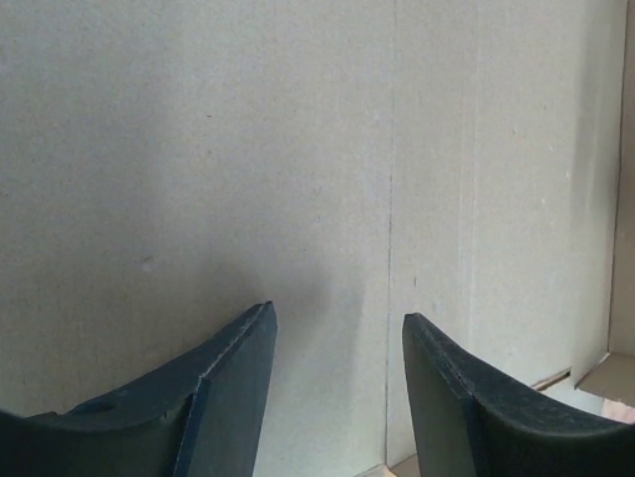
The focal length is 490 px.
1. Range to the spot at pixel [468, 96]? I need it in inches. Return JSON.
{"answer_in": 8.1}
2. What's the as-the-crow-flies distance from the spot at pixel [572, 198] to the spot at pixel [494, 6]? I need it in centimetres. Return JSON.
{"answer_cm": 13.1}
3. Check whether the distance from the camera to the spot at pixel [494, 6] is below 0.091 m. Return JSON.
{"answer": false}
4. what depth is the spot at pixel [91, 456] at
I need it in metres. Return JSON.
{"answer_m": 0.049}
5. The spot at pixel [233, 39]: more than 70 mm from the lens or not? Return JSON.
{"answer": true}
